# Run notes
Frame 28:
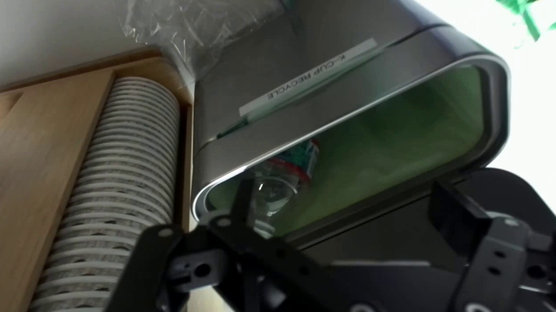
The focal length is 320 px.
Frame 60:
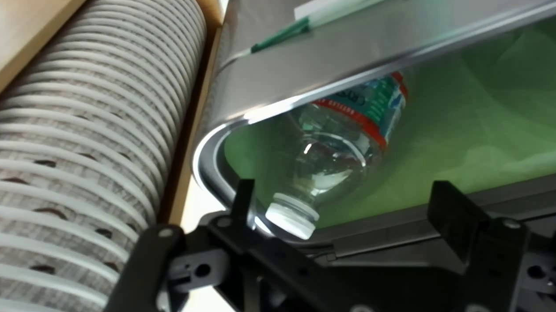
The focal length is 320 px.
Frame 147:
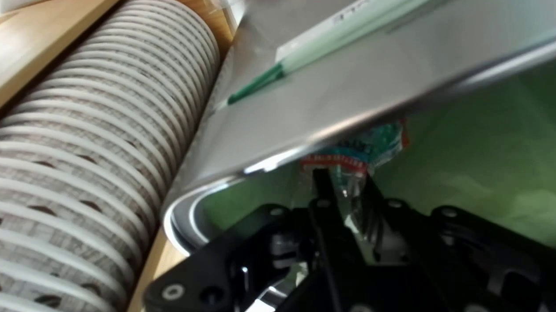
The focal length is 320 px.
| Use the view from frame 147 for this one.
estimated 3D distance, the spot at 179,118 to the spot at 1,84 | 3.3 inches. |
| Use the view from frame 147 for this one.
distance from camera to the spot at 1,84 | 5.8 inches. |
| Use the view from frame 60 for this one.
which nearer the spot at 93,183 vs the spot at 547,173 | The spot at 93,183. |
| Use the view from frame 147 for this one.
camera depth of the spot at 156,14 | 8.8 inches. |
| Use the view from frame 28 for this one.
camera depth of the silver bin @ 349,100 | 8.5 inches. |
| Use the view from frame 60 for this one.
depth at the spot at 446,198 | 5.6 inches. |
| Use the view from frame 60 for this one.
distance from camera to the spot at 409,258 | 6.9 inches. |
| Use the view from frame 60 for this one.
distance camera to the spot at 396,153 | 7.9 inches. |
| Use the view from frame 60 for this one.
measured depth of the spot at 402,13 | 4.8 inches. |
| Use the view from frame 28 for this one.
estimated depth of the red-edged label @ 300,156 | 11.2 inches. |
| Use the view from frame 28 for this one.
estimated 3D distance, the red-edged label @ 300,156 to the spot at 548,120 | 16.4 inches. |
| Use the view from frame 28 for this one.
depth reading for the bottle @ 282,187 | 11.1 inches. |
